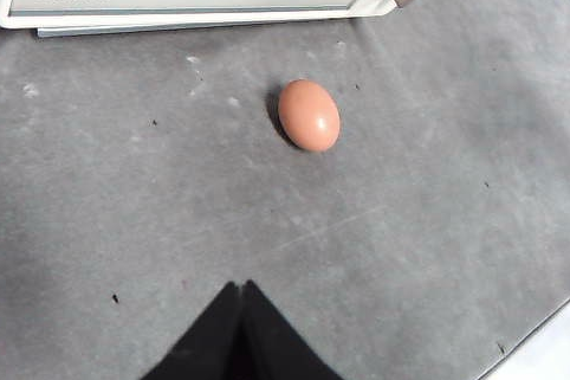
- forward reach from fingertips to the egg seen at (308, 111): 28.9cm.
- the egg seen at (308, 111) side relative to gripper (left/right): Right.
